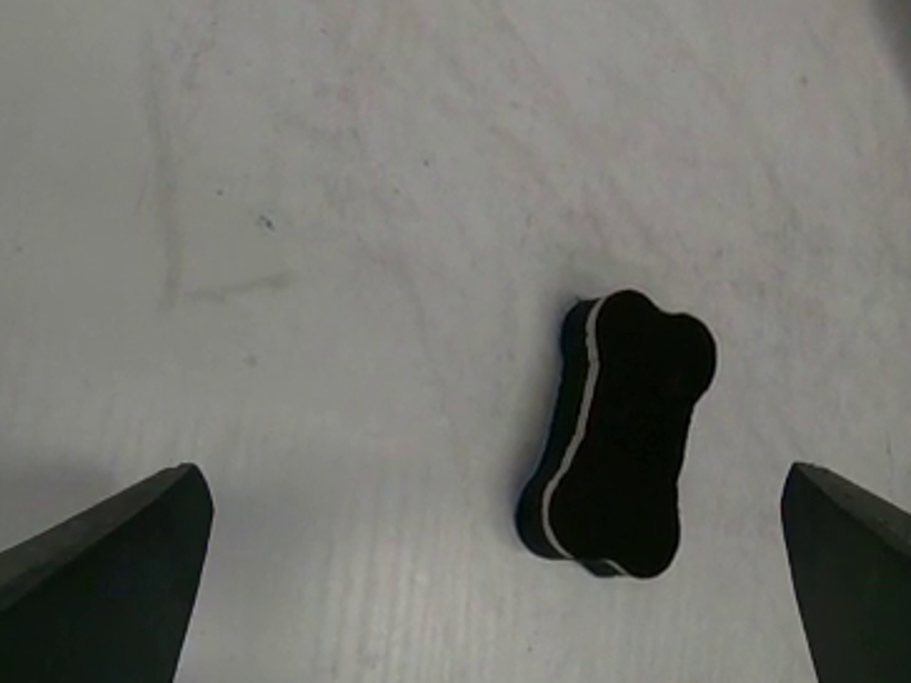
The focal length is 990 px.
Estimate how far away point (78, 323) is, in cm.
20.8
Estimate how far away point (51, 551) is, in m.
0.106
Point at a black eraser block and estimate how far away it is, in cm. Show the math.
Pixel: (601, 509)
Edges: (587, 567), (652, 305)
Apparent size = sqrt((652 - 587)**2 + (567 - 305)**2) = 270 px
Physical size ~ 6.9 cm
Distance = focal length * physical size / apparent size = 990 * 6.9 / 270 = 25.3 cm
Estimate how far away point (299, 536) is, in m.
0.224
